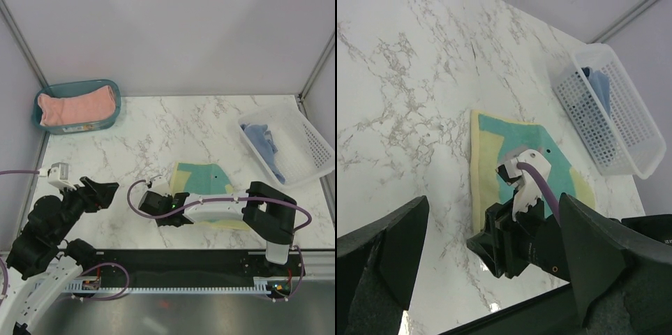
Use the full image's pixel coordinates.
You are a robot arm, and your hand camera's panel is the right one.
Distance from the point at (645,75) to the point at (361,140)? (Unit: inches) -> 33 in
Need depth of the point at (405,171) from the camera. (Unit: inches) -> 15 in
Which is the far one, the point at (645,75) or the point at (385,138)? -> the point at (645,75)
